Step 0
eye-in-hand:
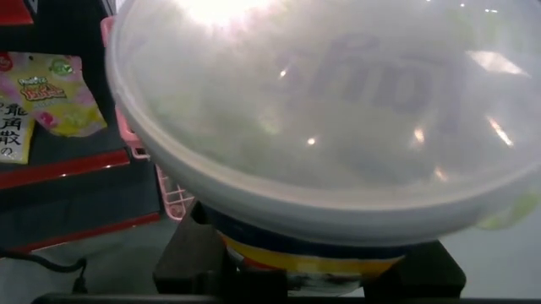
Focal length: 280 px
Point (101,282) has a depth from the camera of 39.4 in.
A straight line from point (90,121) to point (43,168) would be 5.9 in long.
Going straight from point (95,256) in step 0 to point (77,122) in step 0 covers 24.8 in.
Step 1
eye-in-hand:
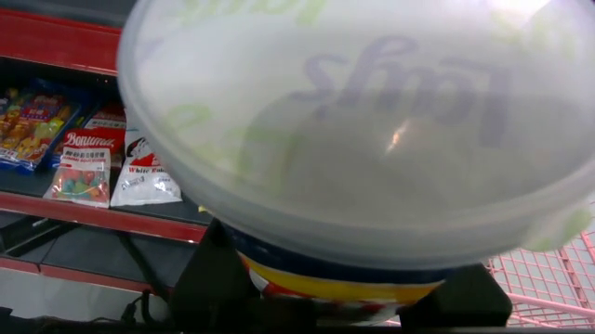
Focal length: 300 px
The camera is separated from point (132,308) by 35.1 in.
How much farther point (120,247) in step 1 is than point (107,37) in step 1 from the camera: 27.8 in.
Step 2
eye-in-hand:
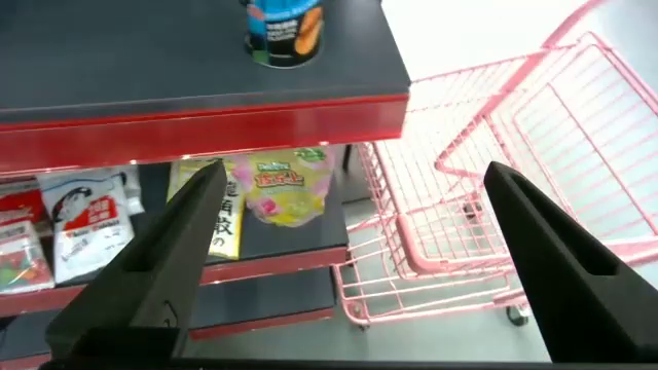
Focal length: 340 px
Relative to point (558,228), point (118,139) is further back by 5.9 in.
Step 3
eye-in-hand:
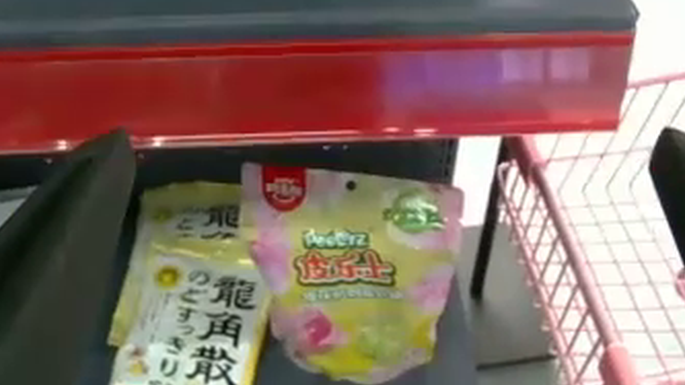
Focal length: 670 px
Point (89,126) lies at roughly 10.2 in from the camera.
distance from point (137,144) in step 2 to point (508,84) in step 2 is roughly 26.4 in
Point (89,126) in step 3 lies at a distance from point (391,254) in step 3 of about 11.6 in.
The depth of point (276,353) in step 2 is 39.9 in.
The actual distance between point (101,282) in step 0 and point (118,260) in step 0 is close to 3.4 in.
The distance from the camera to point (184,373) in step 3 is 23.1 in.
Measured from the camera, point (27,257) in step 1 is 36.9 in away.
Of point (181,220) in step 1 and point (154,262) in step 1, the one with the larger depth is point (154,262) in step 1.
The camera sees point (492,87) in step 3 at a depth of 10.4 in.
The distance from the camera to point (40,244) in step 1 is 37.5 in.
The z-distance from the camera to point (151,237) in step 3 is 26.8 in.
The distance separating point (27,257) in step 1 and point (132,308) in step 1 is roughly 14.7 in.
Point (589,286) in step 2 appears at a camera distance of 2.9 in.
